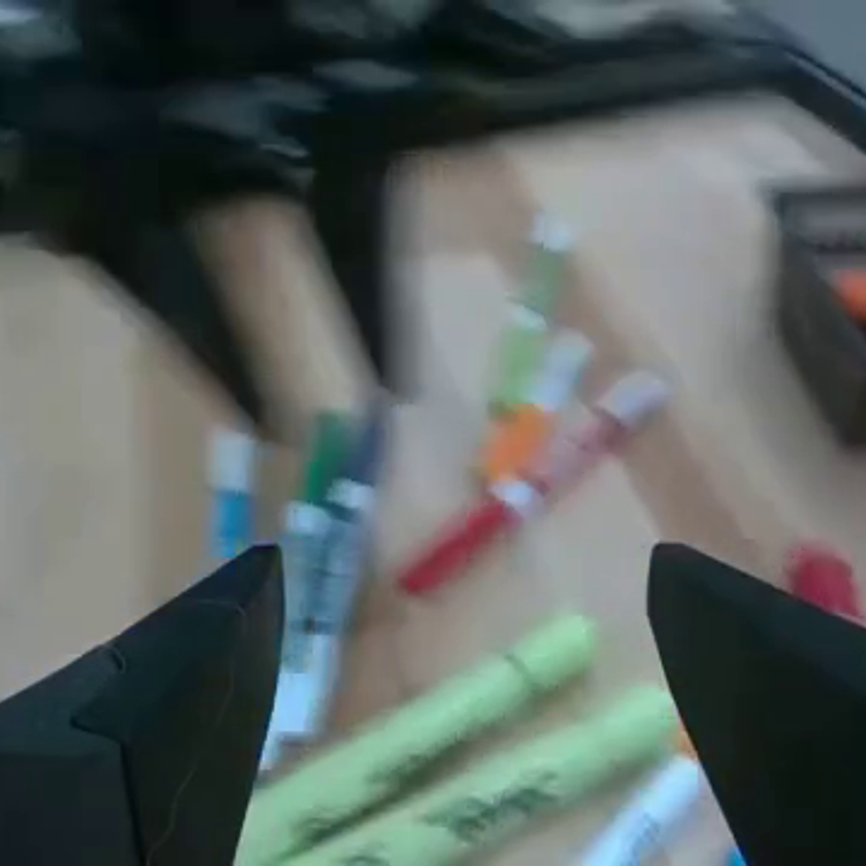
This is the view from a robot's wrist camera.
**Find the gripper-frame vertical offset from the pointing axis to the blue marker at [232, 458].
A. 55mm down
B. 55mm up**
A.

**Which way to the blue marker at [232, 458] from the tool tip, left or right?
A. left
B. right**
A.

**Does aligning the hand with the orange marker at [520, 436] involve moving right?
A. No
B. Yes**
B.

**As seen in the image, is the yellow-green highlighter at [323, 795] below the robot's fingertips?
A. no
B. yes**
B.

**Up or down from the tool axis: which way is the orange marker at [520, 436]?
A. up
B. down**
B.

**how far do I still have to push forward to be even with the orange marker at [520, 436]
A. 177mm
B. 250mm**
A.

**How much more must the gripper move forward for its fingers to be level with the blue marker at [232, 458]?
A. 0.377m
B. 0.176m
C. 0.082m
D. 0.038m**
B.

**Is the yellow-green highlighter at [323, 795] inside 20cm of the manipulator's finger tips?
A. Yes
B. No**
A.

